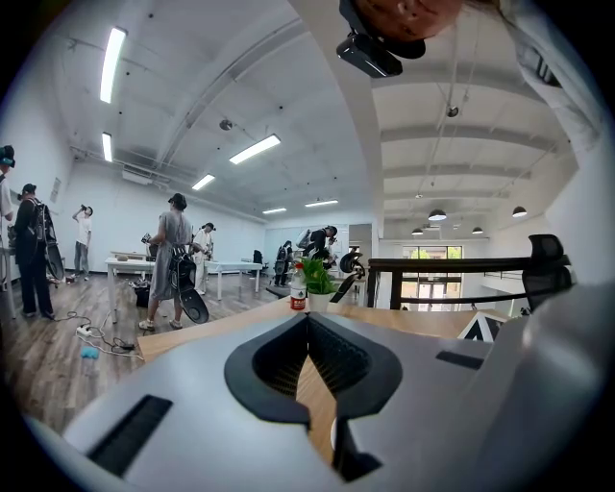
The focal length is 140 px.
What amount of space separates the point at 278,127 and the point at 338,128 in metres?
1.290

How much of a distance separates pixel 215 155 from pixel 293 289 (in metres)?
4.486

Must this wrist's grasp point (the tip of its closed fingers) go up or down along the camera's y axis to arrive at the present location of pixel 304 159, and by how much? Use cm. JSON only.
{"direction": "up", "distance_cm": 240.4}

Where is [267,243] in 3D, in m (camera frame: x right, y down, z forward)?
(-1.854, 0.018, 6.537)

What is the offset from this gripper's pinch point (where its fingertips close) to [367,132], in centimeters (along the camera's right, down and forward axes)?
(54.1, -107.7, 97.4)

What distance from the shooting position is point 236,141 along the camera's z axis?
2.883 meters

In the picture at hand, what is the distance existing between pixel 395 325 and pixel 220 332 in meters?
0.632

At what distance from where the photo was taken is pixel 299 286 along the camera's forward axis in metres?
0.573

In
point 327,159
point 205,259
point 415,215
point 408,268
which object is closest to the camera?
point 408,268

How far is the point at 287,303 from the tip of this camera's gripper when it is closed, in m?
0.709

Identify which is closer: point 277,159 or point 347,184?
point 277,159

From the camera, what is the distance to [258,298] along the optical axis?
11.014ft

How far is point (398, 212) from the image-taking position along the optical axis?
19.657 ft

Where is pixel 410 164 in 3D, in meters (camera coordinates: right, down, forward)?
(3.030, -2.314, 3.430)

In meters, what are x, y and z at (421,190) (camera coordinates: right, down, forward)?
(4.299, -1.992, 4.490)

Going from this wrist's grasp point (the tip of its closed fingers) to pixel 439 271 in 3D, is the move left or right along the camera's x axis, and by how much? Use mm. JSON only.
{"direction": "right", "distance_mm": 770}

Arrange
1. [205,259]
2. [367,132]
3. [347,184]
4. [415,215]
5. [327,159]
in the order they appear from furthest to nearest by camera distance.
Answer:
[415,215] > [347,184] > [327,159] > [205,259] > [367,132]

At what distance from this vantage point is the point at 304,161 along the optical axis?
3837mm

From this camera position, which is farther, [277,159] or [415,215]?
[415,215]

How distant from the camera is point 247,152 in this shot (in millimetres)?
2240

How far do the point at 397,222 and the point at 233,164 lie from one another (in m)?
7.275

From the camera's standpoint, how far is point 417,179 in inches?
154.31

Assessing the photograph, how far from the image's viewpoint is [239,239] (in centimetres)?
597.8

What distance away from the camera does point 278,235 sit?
644.8cm

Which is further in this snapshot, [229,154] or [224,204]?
[224,204]

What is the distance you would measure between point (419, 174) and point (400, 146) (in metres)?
1.324

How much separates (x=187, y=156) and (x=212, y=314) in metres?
4.177
